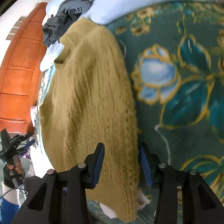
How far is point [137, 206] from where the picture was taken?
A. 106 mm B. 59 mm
A.
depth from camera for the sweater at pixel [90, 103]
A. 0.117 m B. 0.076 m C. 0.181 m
C.
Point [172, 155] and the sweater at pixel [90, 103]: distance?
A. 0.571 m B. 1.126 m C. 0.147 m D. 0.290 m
C.
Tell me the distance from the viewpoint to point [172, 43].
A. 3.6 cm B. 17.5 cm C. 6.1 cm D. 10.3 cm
D.
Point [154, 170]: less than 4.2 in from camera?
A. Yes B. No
A.
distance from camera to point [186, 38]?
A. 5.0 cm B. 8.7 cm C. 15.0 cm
B.
